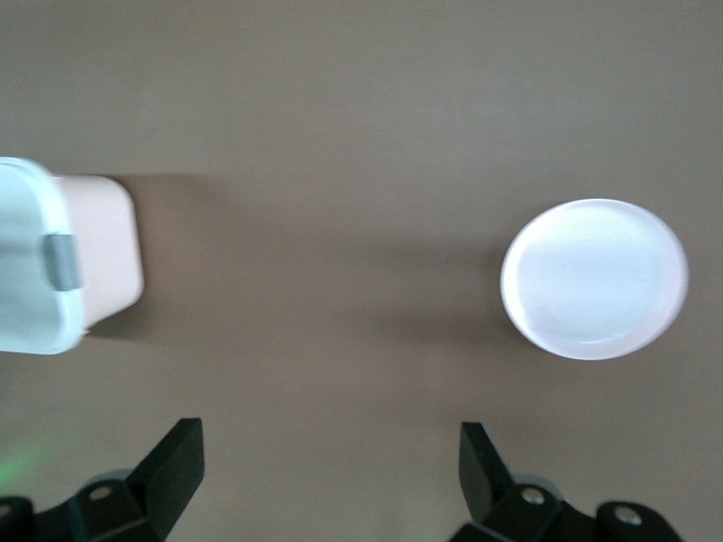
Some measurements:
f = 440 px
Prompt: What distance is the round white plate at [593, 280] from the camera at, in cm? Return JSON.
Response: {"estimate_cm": 49.4}

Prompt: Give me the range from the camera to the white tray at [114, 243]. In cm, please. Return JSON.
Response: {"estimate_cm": 59.5}

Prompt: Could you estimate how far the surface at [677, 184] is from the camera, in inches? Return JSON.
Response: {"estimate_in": 18.1}

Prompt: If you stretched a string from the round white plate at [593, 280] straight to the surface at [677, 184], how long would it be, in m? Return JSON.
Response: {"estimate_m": 0.130}

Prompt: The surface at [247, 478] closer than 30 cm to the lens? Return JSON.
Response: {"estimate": false}

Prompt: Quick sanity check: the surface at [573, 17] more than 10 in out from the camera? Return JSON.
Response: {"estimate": true}

